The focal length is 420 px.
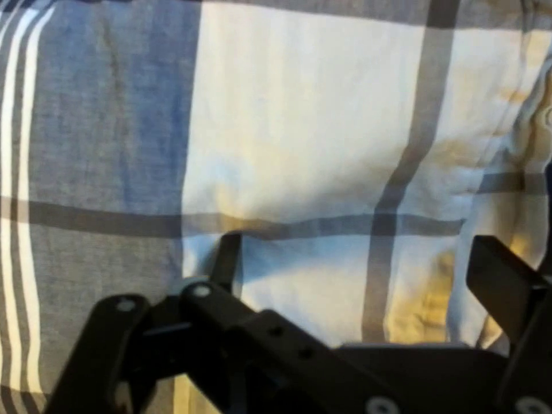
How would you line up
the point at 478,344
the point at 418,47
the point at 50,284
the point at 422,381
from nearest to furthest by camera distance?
the point at 422,381, the point at 418,47, the point at 50,284, the point at 478,344

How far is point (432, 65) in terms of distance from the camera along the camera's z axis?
0.136 m

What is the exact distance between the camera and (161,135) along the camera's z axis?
0.139 meters

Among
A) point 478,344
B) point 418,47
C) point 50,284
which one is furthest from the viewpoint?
point 478,344

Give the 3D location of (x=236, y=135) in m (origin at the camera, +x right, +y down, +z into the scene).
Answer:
(-0.013, -0.023, 0.137)

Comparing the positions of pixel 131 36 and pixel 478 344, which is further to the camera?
pixel 478 344

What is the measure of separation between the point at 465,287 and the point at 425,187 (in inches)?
2.06

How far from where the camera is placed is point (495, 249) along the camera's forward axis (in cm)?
14.4

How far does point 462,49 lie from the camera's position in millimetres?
136

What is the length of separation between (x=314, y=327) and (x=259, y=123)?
3.01 inches

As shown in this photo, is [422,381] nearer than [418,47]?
Yes

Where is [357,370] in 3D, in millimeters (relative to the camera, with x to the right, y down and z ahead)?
(15, 30, 78)

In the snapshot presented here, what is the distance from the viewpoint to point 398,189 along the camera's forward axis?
0.147 m

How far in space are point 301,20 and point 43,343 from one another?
15.3 cm

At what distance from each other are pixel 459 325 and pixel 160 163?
0.441ft

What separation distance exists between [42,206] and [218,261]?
0.070 meters

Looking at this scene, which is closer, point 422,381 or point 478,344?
point 422,381

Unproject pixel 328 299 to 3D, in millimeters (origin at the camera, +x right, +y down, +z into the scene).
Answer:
(19, 34, 154)

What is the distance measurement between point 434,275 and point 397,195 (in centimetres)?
3.8

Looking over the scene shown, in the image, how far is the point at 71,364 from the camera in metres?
0.088

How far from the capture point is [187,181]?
139 millimetres

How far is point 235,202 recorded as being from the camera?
0.138 m

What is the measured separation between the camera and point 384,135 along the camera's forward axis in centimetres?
13.8
